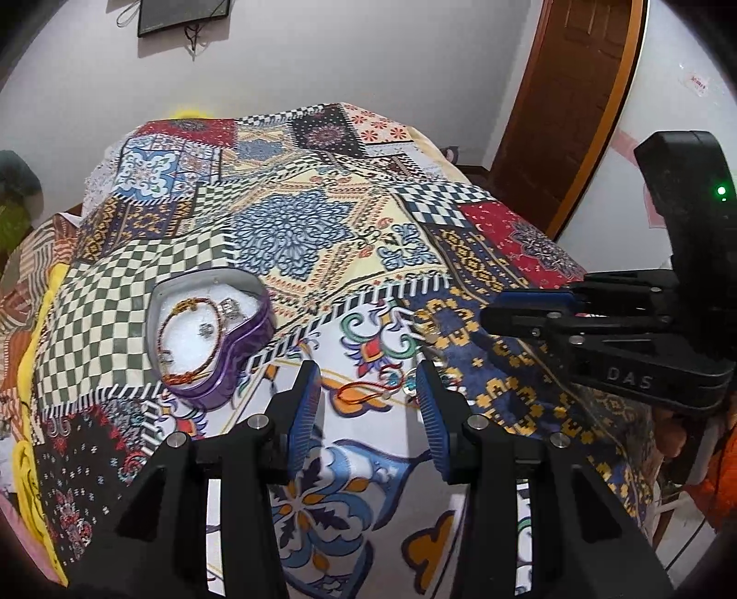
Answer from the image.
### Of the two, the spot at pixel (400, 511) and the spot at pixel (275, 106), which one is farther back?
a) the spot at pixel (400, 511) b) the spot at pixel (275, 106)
b

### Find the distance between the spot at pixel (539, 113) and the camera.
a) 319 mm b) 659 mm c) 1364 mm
c

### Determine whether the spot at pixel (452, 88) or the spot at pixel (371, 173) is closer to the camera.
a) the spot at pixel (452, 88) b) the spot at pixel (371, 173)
b

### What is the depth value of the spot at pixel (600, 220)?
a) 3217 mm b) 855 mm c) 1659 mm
b

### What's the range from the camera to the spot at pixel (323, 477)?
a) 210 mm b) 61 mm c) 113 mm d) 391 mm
c

